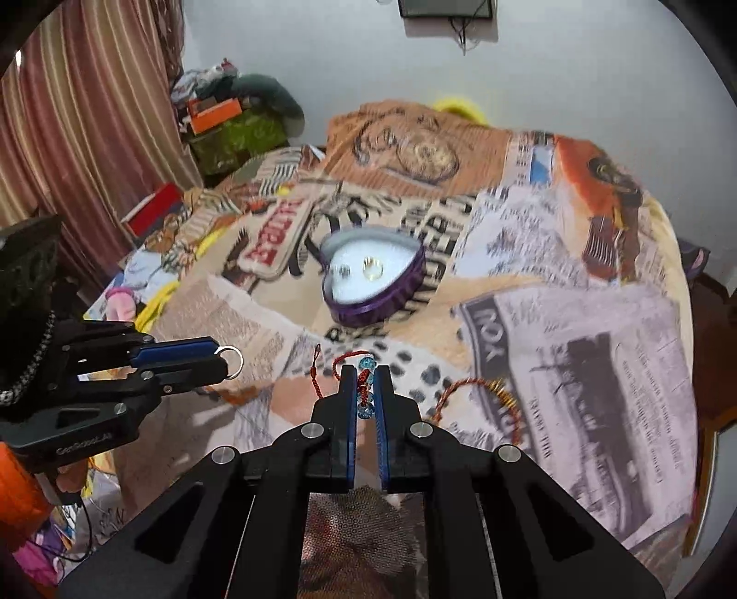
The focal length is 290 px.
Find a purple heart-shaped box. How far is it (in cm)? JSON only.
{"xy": [396, 295], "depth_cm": 24.0}
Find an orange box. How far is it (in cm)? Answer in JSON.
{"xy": [214, 113], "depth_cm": 108.5}
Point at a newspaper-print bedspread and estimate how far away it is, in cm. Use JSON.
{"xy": [576, 350], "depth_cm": 17.5}
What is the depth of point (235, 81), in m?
1.065
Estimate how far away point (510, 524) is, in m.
0.045
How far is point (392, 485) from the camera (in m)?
0.066
